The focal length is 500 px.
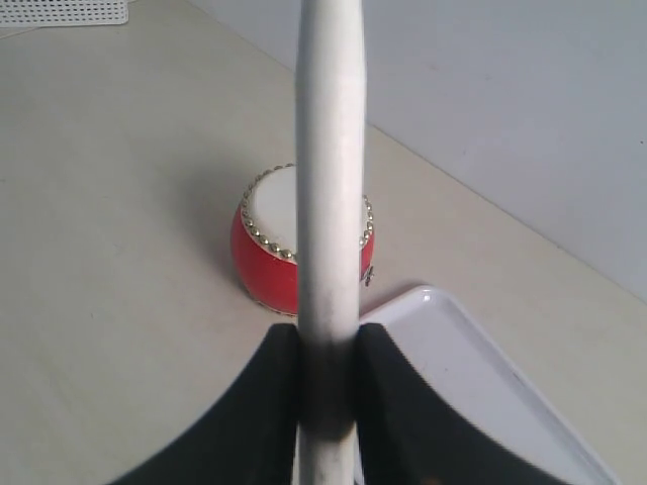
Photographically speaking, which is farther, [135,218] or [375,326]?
[135,218]

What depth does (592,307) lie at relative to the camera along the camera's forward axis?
1.845ft

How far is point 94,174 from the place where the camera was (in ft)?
1.91

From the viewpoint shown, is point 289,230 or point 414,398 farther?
point 289,230

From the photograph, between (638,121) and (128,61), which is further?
(128,61)

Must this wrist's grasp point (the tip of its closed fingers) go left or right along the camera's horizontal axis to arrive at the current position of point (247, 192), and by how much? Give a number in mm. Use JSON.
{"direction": "left", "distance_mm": 69}

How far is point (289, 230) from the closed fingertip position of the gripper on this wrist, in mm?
307

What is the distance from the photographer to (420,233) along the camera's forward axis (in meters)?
0.60

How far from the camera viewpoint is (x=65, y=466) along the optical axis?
0.39 meters

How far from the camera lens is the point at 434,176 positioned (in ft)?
2.18

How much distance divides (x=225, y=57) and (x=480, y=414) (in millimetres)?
605

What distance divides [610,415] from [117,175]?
1.891ft

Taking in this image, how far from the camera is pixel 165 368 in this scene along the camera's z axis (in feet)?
1.47

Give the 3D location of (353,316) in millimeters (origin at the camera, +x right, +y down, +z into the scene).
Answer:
(6, 21, 105)

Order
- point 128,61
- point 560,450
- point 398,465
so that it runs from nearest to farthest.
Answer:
point 398,465 → point 560,450 → point 128,61

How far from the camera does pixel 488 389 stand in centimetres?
47.8

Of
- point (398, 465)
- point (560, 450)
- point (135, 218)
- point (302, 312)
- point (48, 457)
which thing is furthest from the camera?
point (135, 218)

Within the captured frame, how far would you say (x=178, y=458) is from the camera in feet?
0.22

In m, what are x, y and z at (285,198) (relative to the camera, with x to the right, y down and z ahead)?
(-0.033, -0.018, 0.445)

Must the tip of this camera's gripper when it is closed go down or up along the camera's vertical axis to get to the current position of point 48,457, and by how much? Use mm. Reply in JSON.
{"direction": "down", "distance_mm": 151}

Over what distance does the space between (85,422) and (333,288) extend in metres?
0.40

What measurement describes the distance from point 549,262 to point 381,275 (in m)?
0.21

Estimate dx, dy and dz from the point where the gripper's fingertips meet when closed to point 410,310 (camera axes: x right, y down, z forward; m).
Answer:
(0.091, 0.062, 0.402)

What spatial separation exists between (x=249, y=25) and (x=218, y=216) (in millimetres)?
359

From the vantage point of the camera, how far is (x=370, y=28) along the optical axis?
1.978 ft

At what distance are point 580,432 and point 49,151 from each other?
640 mm

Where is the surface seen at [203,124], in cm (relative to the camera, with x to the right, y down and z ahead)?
(-15.8, -12.6, 66.4)
